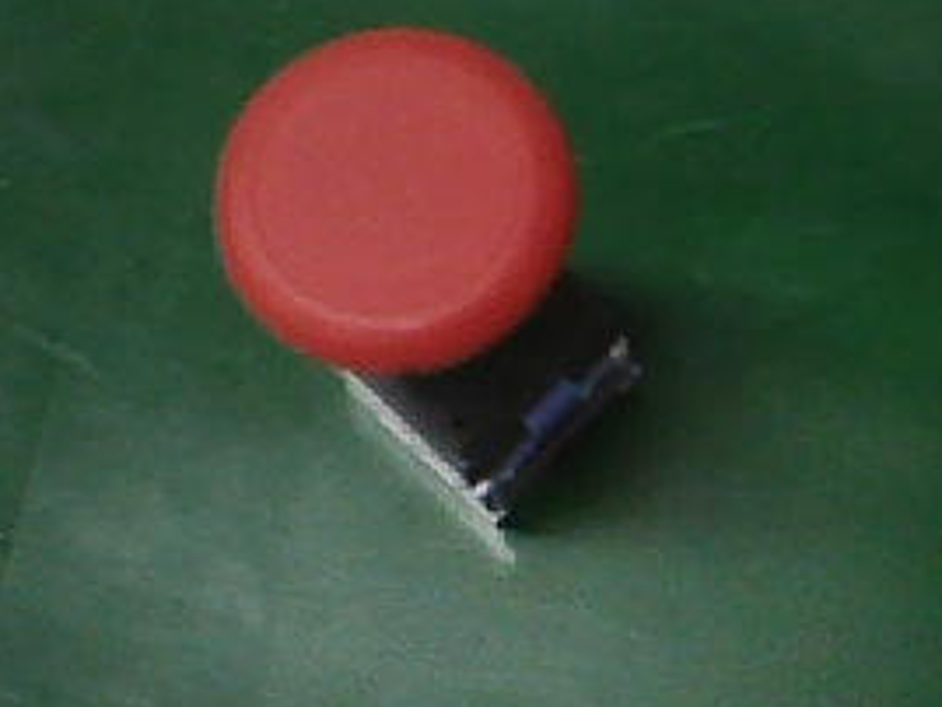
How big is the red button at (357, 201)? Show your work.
True size ≈ 3.7 cm
Endpoints: (218, 201), (576, 201)
Apparent size = 576 - 218 = 358 px
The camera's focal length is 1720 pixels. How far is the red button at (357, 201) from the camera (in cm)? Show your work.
Distance = focal length * true size / apparent size = 1720 * 3.7 / 358 = 17.8 cm
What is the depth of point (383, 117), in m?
0.180
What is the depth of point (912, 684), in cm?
23.9
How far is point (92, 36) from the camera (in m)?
0.267
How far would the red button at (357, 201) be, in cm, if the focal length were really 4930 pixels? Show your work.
Distance = focal length * true size / apparent size = 4930 * 3.7 / 358 = 51.0 cm
